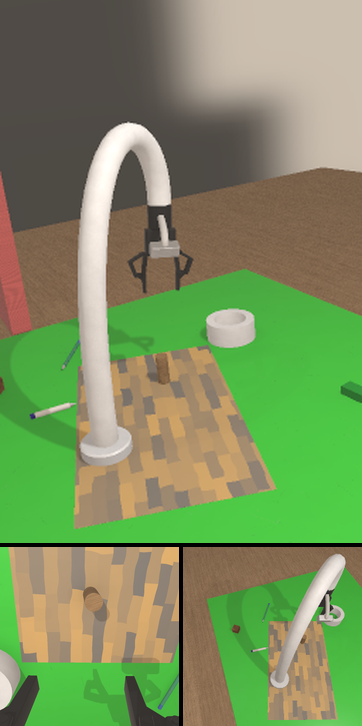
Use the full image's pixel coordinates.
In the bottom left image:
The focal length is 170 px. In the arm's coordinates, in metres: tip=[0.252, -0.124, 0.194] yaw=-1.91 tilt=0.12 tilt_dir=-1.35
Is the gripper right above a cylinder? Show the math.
Cylinder: pixel (92, 599)
Going straight down, the gripper lands at: (78, 611)
Error right in the picture: about 0.019 m
Error up in the picture: about 0.033 m
Picture right, in the arm's axes = (cos(yaw), sin(yaw)) = (cos(-1.91), sin(-1.91)) = (-0.333, -0.943)
Picture up, in the arm's axes = (-sin(yaw), cos(yaw)) = (0.943, -0.333)
Move = error right * picture right + error up * picture up = 0.019 * (-0.333, -0.943) + 0.033 * (0.943, -0.333) = (0.025, -0.029) m
New position = tip + move = (0.252, -0.124) + (0.025, -0.029) = (0.277, -0.153) m
Length of the move = sqrt(0.025^2 + (-0.029)^2) = 0.038 m
Lined up (within 0.02 m)? 0.038 >= 0.02, so no
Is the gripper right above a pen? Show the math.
Pen: pixel (173, 685)
Going straight down, the gripper lands at: (78, 611)
Error right in the picture: about 0.205 m
Error up in the picture: about -0.170 m
Picture right, in the arm's axes = (cos(yaw), sin(yaw)) = (cos(-1.91), sin(-1.91)) = (-0.333, -0.943)
Picture up, in the arm's axes = (-sin(yaw), cos(yaw)) = (0.943, -0.333)
Move = error right * picture right + error up * picture up = 0.205 * (-0.333, -0.943) + (-0.170) * (0.943, -0.333) = (-0.229, -0.137) m
New position = tip + move = (0.252, -0.124) + (-0.229, -0.137) = (0.023, -0.261) m
Length of the move = sqrt((-0.229)^2 + (-0.137)^2) = 0.267 m
Lined up (within 0.02 m)? 0.267 >= 0.02, so no
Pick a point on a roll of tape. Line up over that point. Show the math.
Roll of tape: pixel (2, 674)
Going straight down, the gripper lands at: (78, 611)
Error right in the picture: about -0.127 m
Error up in the picture: about -0.089 m
Picture right, in the arm's axes = (cos(yaw), sin(yaw)) = (cos(-1.91), sin(-1.91)) = (-0.333, -0.943)
Picture up, in the arm's axes = (-sin(yaw), cos(yaw)) = (0.943, -0.333)
Move = error right * picture right + error up * picture up = -0.127 * (-0.333, -0.943) + (-0.089) * (0.943, -0.333) = (-0.042, 0.149) m
New position = tip + move = (0.252, -0.124) + (-0.042, 0.149) = (0.210, 0.025) m
Length of the move = sqrt((-0.042)^2 + 0.149^2) = 0.155 m
Lined up already (within 0.02 m)? 0.155 >= 0.02, so no
